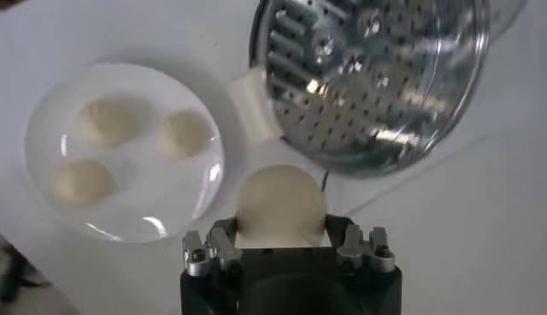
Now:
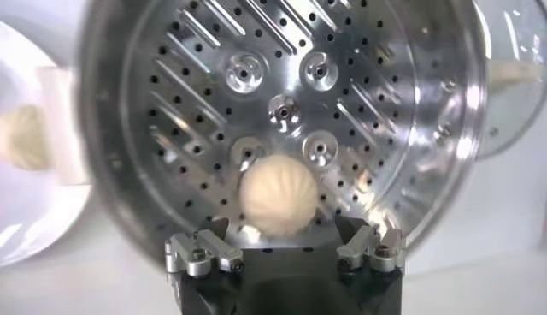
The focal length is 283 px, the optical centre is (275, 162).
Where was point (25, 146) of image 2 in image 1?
[167, 148]
